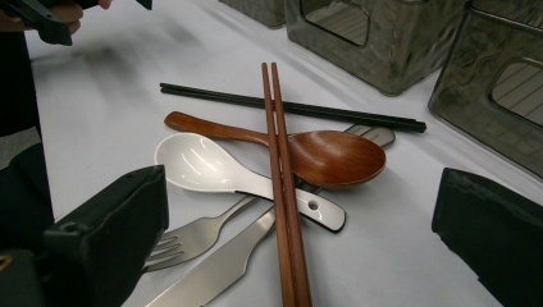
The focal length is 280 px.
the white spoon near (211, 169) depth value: 0.19 m
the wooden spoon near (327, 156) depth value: 0.18 m
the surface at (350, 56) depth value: 0.24 m
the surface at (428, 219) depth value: 0.16 m
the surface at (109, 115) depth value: 0.27 m
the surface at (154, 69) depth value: 0.31 m
